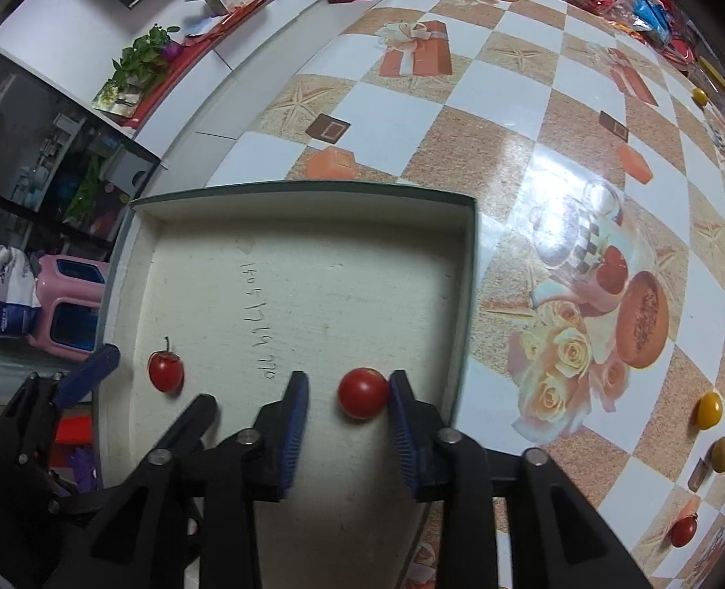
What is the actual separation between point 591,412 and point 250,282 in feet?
0.614

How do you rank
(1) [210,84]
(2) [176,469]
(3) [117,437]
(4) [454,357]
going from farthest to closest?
(1) [210,84]
(3) [117,437]
(4) [454,357]
(2) [176,469]

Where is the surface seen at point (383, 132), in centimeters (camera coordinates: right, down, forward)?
(1.3, -9.8, 16.2)

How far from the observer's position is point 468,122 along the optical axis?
0.151 meters

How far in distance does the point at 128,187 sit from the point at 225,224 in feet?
4.338

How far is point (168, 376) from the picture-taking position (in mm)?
130

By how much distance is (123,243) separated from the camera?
0.455 ft

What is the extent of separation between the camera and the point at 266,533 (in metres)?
0.121

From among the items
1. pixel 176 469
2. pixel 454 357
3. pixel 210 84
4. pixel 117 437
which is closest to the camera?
pixel 176 469

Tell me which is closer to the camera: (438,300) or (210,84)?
(438,300)

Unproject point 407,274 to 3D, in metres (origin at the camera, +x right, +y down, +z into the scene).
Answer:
(0.021, -0.009, 0.135)

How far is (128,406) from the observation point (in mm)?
153

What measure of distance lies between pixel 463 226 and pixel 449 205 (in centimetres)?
1.7

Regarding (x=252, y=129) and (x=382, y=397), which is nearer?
(x=382, y=397)

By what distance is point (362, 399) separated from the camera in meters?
0.115

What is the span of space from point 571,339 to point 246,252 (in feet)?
0.564

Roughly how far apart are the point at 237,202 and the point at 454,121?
133mm

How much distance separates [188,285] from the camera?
0.158 m

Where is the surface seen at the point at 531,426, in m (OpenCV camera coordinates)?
(0.079, 0.060, 0.111)

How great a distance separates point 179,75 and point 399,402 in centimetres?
146.6

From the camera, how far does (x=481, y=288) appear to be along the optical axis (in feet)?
0.430

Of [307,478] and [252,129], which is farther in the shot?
[252,129]

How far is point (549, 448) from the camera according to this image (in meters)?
0.106
